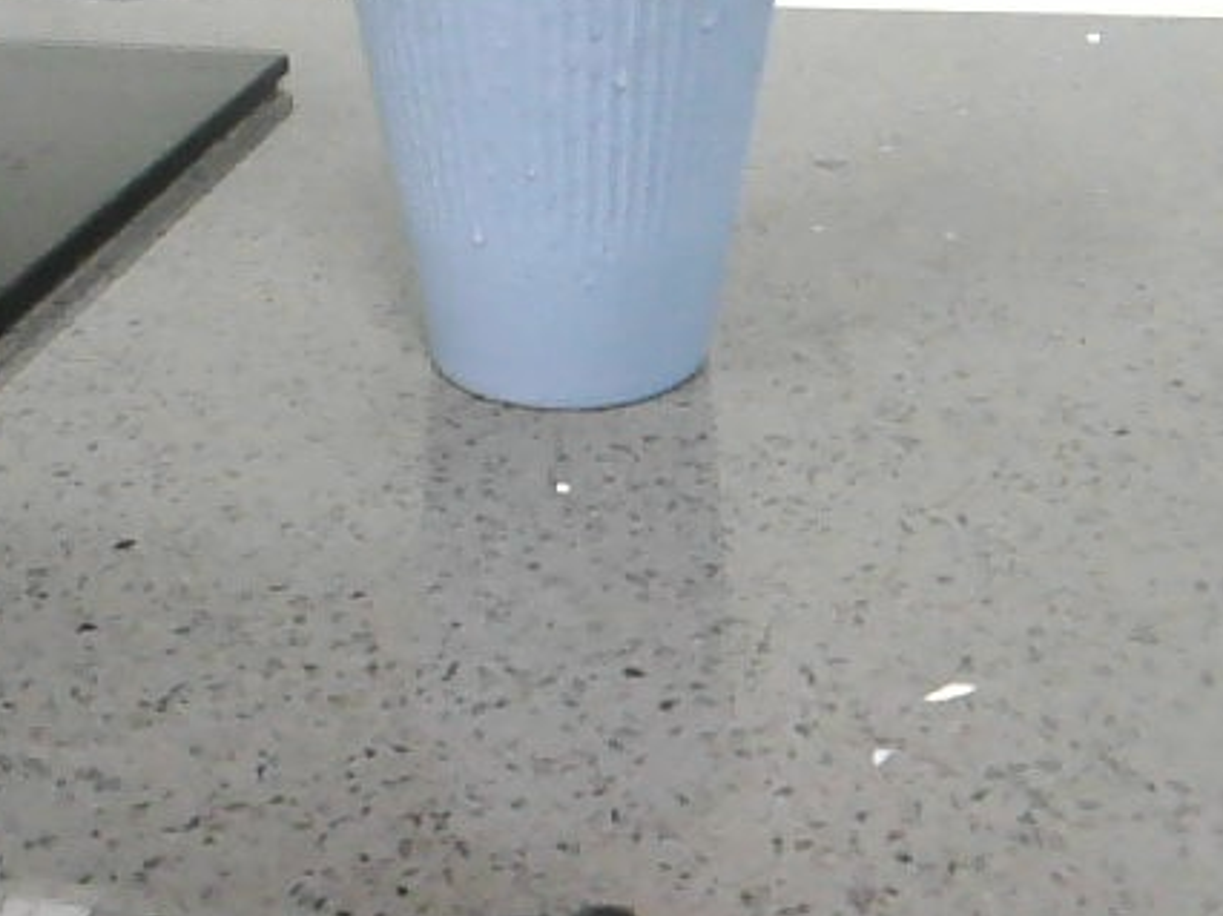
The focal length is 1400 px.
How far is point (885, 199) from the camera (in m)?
0.356
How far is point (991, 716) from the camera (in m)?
0.196
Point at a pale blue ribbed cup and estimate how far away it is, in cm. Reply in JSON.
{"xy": [567, 116], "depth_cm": 22.9}
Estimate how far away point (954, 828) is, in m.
0.179
